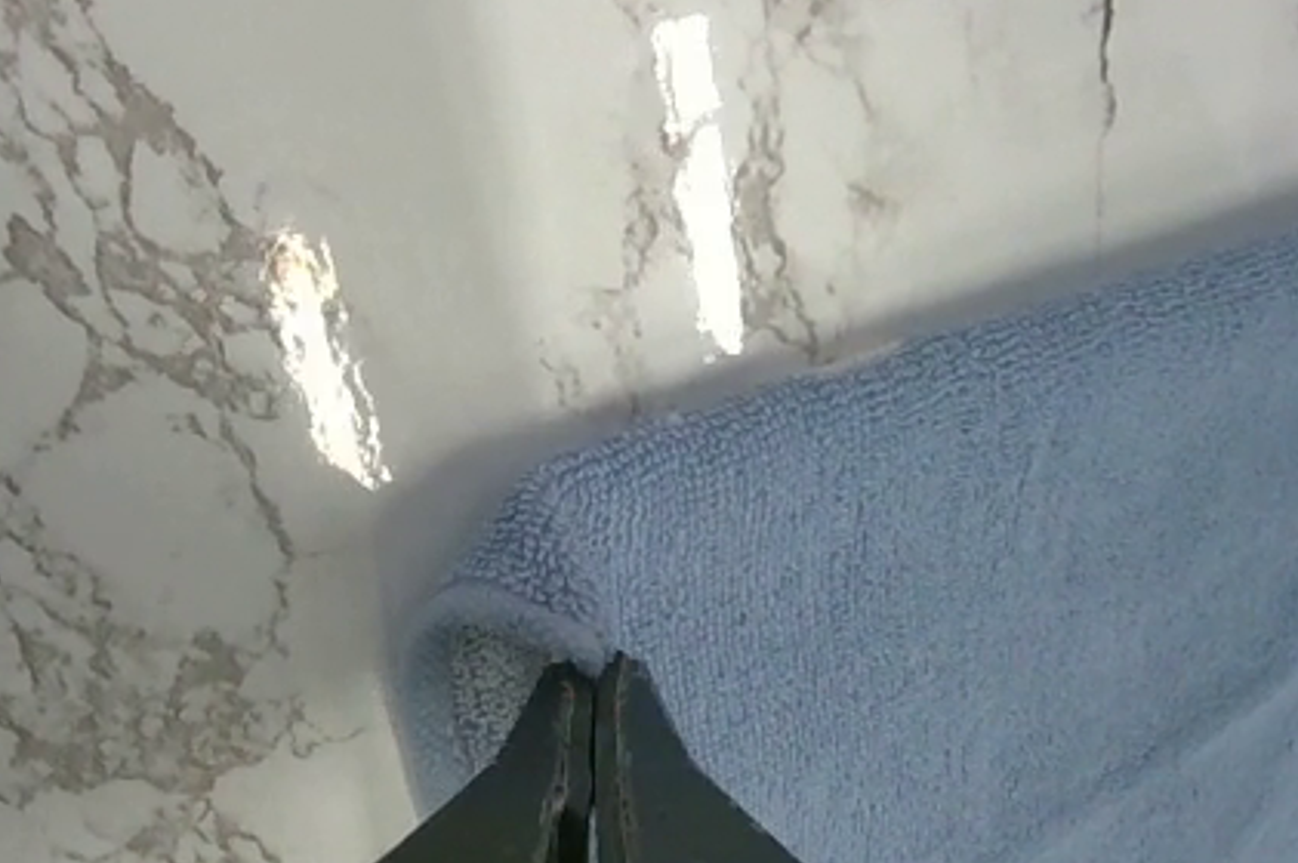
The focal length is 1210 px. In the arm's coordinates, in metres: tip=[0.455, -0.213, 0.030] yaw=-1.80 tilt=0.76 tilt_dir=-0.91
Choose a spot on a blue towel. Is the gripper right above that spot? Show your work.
Blue towel: at (1065, 611)
Going straight down, the gripper lands at: (531, 639)
Error right in the picture ≈ 0.109 m
Error up in the picture ≈ -0.019 m, after correcting for the viewing angle (in raw pixels, the point is above the landing spot)
Picture right, in the arm's axes = (cos(yaw), sin(yaw)) = (cos(-1.80), sin(-1.80)) = (-0.227, -0.974)
Picture up, in the arm's axes = (-sin(yaw), cos(yaw)) = (0.974, -0.227)
Move = error right × picture right + error up × picture up = 0.109 × (-0.227, -0.974) + (-0.019) × (0.974, -0.227) = (-0.043, -0.102) m
Target = tip + move = (0.455, -0.213) + (-0.043, -0.102) = (0.412, -0.315) m
Distance to move = √((-0.043)² + (-0.102)²) = 0.111 m
Lined up (within 0.02 m)? 0.111 ≥ 0.02, so no
